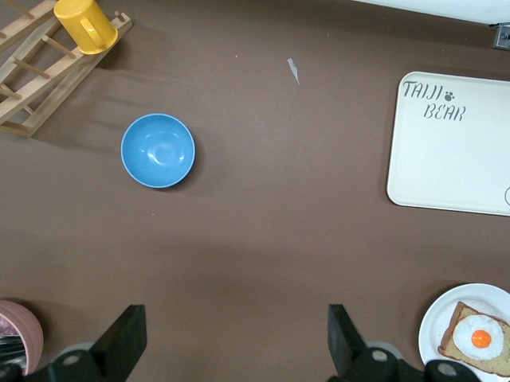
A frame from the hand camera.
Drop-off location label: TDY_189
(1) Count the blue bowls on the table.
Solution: There is one blue bowl.
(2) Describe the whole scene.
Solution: A brown tabletop is seen from above with kitchen items spread around it, including a bowl, a mug on a wooden rack, a white tray-like board with lettering, and a plate with egg on toast. A pink round container sits at the left edge, and two dark gripper fingers reach in from the bottom.
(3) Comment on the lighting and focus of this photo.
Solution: Evenly lit, mostly in focus
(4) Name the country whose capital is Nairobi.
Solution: Kenya
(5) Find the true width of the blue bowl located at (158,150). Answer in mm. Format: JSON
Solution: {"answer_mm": 135}
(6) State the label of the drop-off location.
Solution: TDY_189
